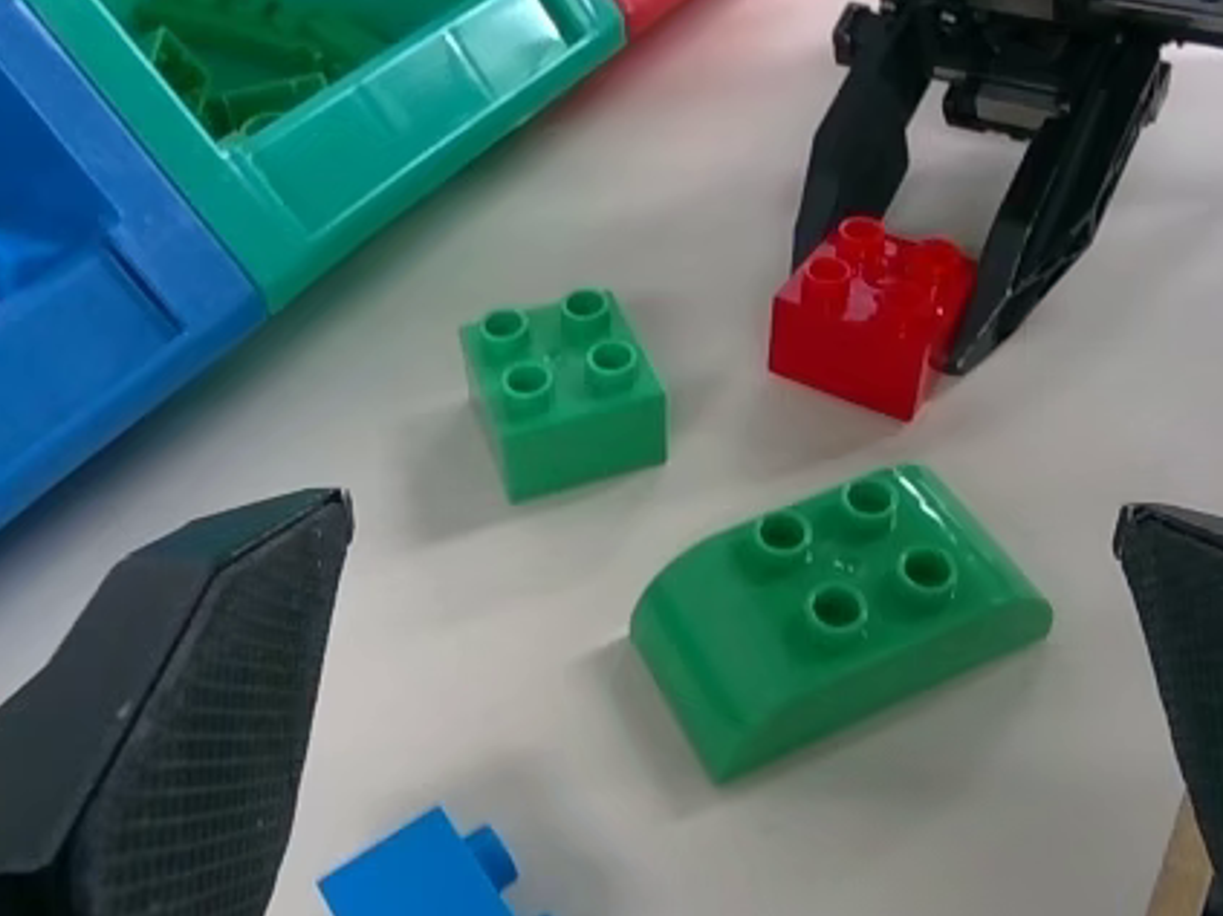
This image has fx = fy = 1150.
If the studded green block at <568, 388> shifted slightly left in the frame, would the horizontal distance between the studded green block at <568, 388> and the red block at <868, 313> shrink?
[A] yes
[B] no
B

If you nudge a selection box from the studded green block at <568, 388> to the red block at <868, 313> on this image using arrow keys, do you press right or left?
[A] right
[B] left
A

